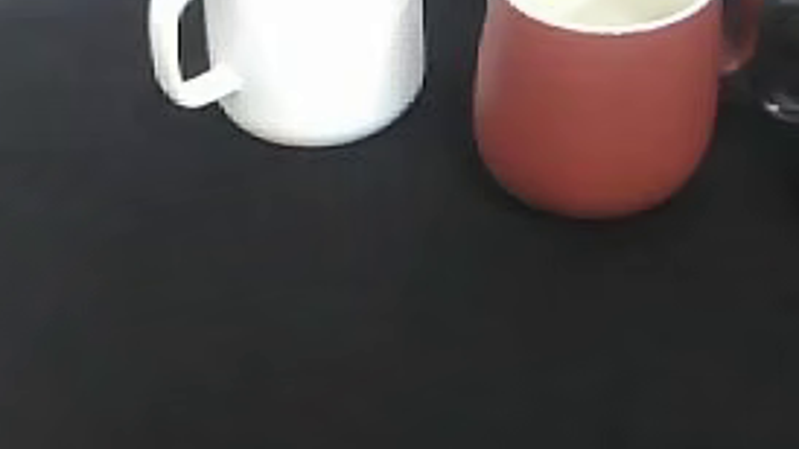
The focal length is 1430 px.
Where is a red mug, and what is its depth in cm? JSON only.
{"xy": [610, 39], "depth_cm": 47.2}
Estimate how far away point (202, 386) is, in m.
0.477
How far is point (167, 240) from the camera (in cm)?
53.2
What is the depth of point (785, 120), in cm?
55.2
